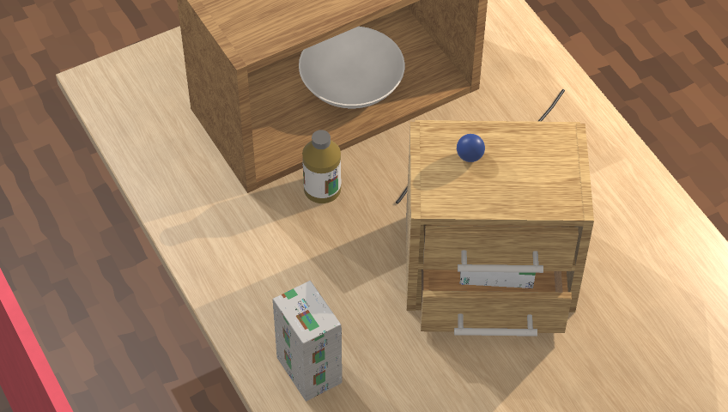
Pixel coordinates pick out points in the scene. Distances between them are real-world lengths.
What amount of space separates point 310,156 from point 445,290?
308 mm

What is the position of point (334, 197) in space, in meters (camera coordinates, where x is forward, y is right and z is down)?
(2.671, -0.049, -0.014)

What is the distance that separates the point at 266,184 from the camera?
2.693 m

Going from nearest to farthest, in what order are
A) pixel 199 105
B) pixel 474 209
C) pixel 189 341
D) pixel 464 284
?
1. pixel 474 209
2. pixel 464 284
3. pixel 199 105
4. pixel 189 341

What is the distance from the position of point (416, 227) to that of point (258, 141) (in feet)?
1.529

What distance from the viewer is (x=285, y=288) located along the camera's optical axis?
256.9cm

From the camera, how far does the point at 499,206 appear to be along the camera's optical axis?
7.746 ft

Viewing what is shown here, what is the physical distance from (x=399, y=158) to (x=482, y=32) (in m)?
0.255

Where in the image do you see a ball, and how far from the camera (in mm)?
(470, 148), 2377 mm

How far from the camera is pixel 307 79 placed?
2768 millimetres

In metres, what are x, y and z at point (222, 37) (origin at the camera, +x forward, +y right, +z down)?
(2.473, -0.218, -0.260)

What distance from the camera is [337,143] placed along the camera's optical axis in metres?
2.724

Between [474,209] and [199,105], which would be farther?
[199,105]

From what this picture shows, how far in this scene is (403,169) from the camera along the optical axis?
106.86 inches

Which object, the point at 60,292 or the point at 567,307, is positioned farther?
the point at 60,292

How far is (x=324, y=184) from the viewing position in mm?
2630

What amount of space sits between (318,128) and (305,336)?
21.04 inches

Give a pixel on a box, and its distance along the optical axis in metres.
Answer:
(308,340), 2.314 metres

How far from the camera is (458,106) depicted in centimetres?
279.7
